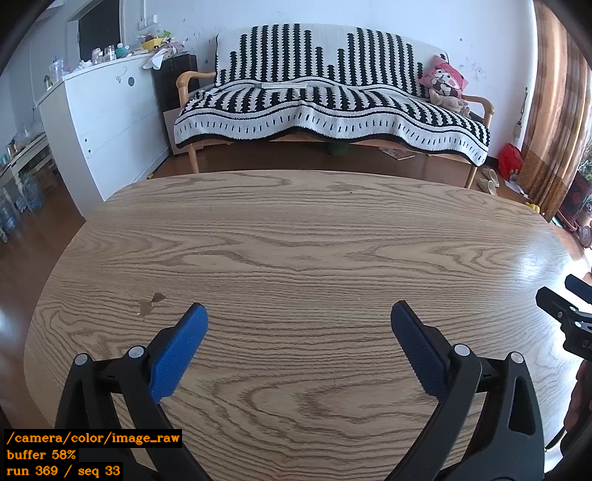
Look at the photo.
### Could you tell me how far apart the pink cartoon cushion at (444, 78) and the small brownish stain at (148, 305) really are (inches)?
about 67.9 inches

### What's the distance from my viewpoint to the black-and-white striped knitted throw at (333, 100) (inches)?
about 33.2 inches

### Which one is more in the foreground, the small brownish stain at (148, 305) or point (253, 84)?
the small brownish stain at (148, 305)

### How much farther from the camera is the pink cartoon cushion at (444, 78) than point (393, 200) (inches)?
about 22.9 inches

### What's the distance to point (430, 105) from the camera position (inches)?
about 35.4 inches

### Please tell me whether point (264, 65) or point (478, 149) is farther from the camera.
point (264, 65)

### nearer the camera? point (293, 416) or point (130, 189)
point (293, 416)

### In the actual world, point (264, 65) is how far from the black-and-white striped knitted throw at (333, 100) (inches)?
about 26.1 inches

